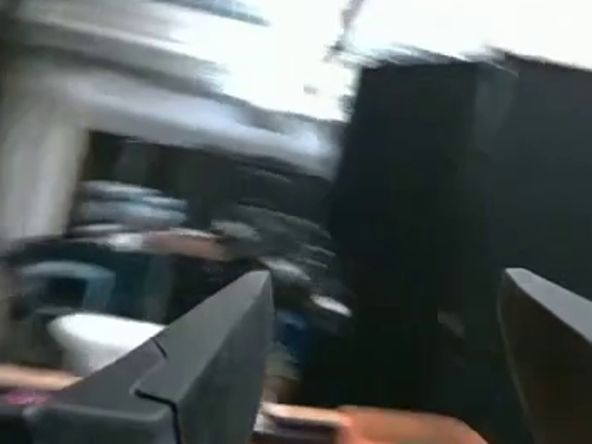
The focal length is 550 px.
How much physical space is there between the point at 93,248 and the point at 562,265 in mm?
2131

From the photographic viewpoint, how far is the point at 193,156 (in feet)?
13.157

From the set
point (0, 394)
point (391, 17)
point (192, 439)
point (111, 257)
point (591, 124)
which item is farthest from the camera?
point (391, 17)

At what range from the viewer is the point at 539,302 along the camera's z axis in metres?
0.087

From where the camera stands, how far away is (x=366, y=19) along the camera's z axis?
3.269 m

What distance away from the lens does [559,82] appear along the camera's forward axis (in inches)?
56.41

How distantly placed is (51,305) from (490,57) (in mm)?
2158

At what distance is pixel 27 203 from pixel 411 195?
3.156 metres

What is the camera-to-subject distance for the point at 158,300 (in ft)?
9.275

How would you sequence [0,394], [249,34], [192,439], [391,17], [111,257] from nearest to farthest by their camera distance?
[192,439] < [0,394] < [111,257] < [391,17] < [249,34]

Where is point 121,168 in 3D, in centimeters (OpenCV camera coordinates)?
(-123.7, -38.9, 394.5)

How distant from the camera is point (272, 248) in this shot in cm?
59.8

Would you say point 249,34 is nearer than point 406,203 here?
No

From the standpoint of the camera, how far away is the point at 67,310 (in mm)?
2537

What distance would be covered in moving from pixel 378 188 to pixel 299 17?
2.495 m

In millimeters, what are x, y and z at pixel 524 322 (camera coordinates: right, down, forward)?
(39, 17, 92)

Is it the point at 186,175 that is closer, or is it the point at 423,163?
the point at 423,163

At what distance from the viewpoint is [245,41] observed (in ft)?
13.082

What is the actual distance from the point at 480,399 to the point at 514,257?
1.288ft

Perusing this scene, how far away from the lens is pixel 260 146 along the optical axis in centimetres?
404.0

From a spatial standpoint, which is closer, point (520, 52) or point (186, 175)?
point (520, 52)

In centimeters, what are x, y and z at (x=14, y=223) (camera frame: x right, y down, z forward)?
(-190.6, 0.6, 380.6)

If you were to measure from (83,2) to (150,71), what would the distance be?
0.692 m
